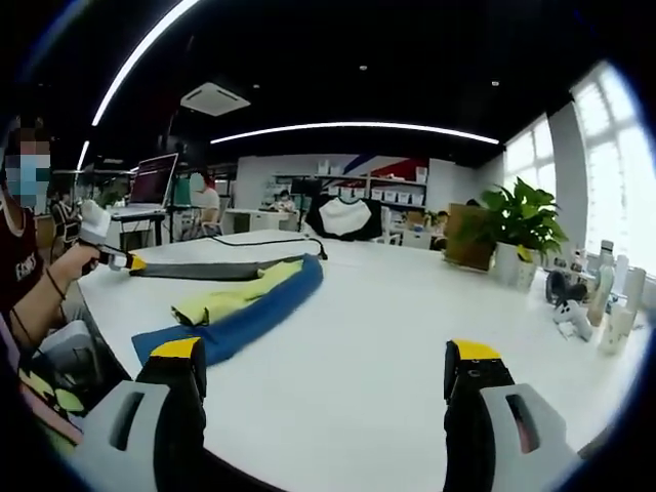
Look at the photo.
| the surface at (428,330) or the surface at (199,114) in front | the surface at (428,330) |
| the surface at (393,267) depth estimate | 26.0 in |
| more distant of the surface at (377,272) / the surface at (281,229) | the surface at (281,229) |
